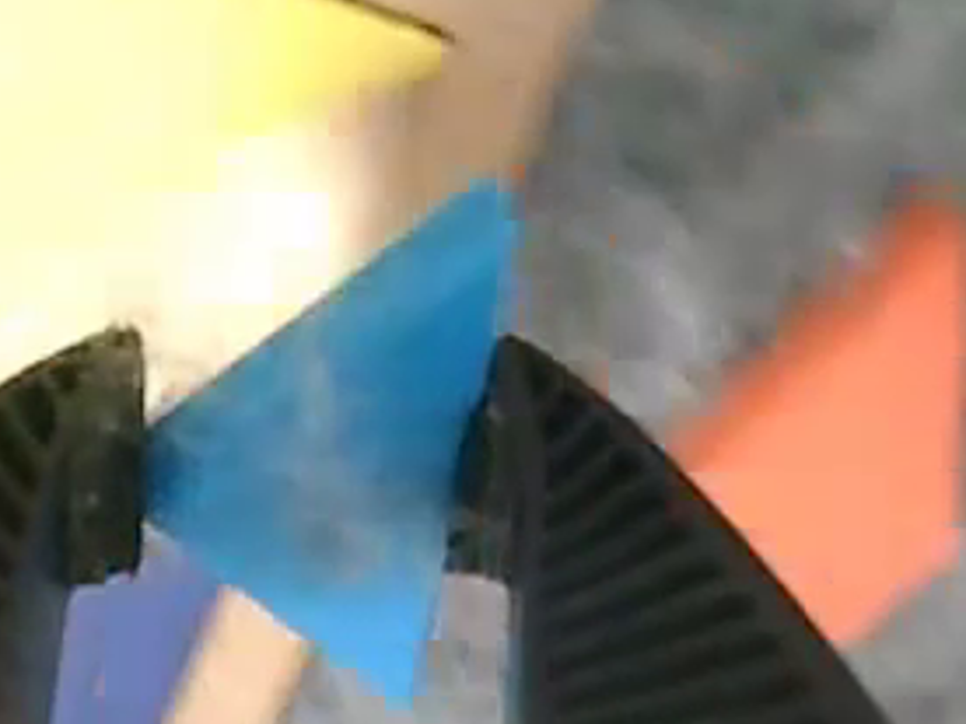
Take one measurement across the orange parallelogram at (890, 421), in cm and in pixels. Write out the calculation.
Physical size: about 2.4 cm
Endpoints: (791, 318), (963, 497)
Size in pixels = sqrt((963 - 791)^2 + (497 - 318)^2) = 248 px
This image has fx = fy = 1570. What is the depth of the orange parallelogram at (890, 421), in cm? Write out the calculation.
Depth = focal length * physical size / size in pixels = 1570 * 2.4 / 248 = 15.2 cm
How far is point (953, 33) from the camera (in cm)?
14.8
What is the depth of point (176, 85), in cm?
14.3
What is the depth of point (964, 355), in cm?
15.8
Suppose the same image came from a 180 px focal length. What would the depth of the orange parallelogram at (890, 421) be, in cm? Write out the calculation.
Depth = focal length * physical size / size in pixels = 180 * 2.4 / 248 = 1.7 cm
